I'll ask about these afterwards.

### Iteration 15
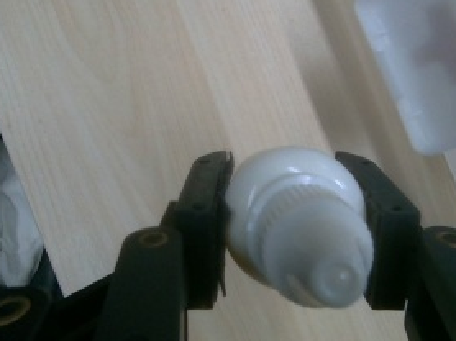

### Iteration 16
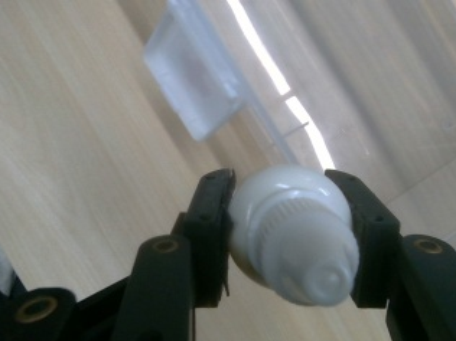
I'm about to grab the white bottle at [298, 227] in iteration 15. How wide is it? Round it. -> 3cm
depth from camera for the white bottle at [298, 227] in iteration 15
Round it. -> Looks like 7cm.
